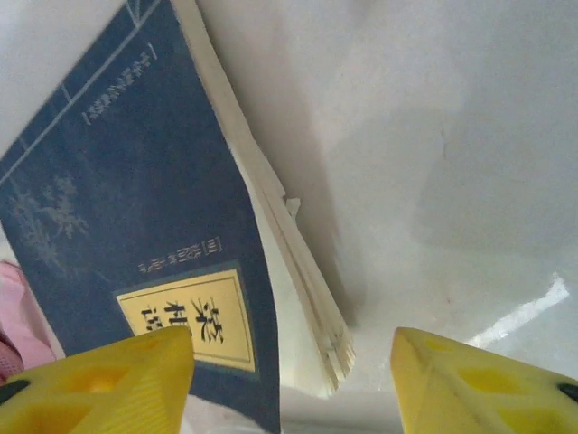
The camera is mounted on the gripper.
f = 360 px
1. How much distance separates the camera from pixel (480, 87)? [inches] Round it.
3
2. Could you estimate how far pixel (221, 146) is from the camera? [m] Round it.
0.10
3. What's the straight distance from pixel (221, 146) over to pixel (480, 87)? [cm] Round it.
7
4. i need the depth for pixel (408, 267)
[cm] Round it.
10
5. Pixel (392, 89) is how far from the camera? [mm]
87
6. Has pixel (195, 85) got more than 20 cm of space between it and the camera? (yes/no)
No.
